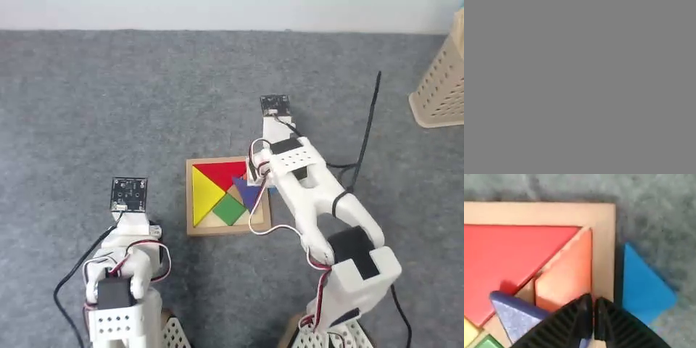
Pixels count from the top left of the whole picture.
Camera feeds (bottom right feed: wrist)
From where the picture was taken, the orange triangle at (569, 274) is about 12.2cm away.
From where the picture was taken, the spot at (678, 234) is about 11.7cm away.
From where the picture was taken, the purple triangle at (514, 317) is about 12.3cm away.
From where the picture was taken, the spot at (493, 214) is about 12.1cm away.
